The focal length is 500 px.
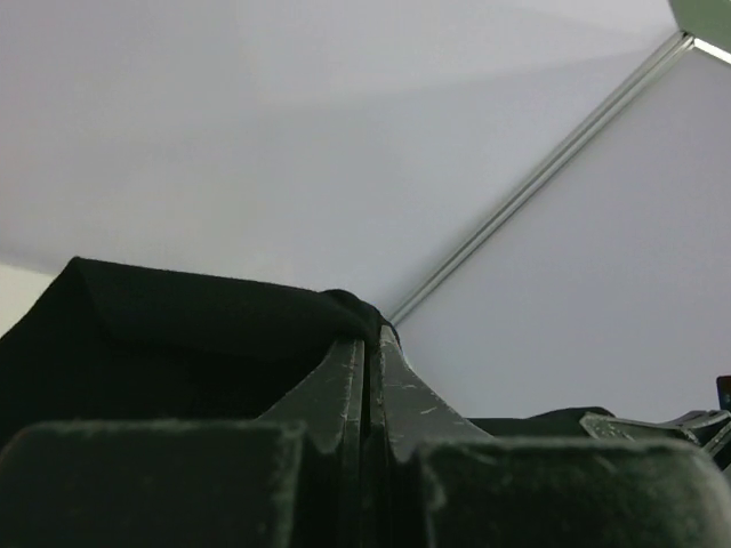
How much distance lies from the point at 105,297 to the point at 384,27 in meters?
0.67

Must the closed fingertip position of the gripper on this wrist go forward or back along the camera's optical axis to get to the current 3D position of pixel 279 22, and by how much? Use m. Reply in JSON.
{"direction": "forward", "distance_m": 0.490}

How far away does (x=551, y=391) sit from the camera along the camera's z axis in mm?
939

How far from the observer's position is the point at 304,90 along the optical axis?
2.361 feet

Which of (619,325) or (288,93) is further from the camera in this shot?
(619,325)

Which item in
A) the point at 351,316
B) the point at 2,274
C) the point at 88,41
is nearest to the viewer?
the point at 351,316

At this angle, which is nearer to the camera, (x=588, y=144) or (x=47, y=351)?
(x=47, y=351)

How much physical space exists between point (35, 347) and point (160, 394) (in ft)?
0.13

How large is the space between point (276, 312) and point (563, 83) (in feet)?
3.10

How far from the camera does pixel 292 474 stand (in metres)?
0.04

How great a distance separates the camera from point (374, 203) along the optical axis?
93.1cm

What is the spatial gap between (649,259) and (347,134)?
23.04 inches

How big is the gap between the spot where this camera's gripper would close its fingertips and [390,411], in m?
0.07

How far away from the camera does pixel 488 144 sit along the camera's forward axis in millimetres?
944

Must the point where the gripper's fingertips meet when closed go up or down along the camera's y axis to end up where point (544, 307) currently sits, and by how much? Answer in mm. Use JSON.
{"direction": "down", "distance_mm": 48}

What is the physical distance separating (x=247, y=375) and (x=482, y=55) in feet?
2.60

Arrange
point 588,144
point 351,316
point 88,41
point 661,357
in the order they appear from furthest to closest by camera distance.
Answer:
point 588,144, point 661,357, point 88,41, point 351,316

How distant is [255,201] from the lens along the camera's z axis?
0.82 metres

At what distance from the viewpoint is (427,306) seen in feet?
3.88

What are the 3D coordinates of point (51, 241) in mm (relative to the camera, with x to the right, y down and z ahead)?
(-461, -48, 720)

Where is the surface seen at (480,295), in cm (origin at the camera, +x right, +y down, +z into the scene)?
(25.5, 4.7, 109.6)

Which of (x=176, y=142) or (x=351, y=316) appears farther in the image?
(x=176, y=142)

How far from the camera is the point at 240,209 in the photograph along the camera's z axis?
81.8 cm

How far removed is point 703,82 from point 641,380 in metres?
0.56

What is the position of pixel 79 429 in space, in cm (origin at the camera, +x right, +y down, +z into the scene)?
(-2.0, 1.1, 3.4)

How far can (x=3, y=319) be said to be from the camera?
0.64 m

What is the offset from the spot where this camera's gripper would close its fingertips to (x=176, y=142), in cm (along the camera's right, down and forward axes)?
(-26.7, -20.6, 54.6)
